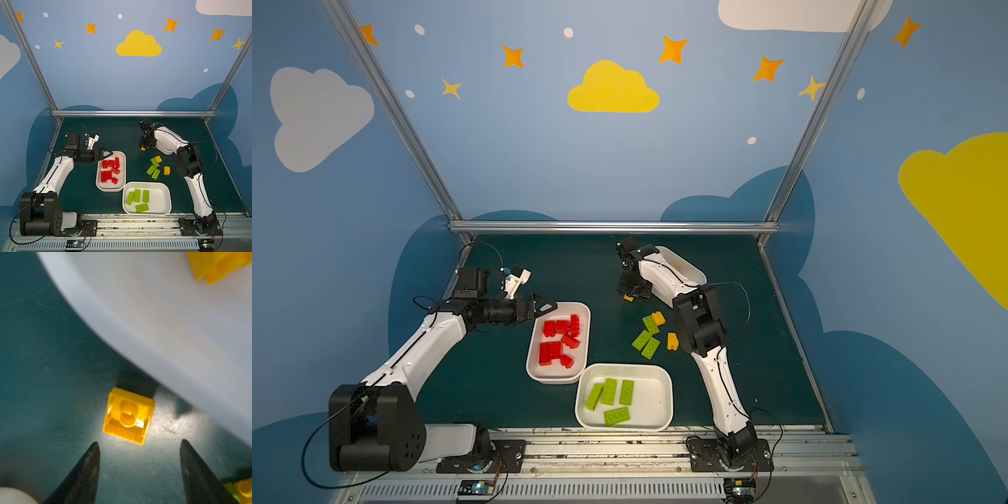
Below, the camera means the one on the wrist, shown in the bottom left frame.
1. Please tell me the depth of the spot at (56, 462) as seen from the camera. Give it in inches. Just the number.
6.1
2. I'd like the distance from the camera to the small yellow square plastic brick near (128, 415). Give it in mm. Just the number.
103
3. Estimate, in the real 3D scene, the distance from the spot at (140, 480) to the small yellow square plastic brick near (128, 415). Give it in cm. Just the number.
7.3
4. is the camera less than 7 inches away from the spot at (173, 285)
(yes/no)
Yes
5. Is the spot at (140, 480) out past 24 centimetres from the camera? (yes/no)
No
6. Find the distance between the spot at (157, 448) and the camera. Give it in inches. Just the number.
4.8
